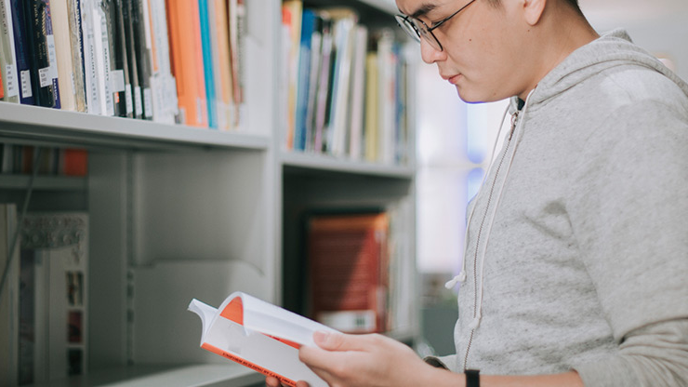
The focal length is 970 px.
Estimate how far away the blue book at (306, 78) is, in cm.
220.1
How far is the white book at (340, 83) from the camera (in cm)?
236.3
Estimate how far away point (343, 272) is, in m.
2.574
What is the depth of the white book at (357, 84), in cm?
245.7
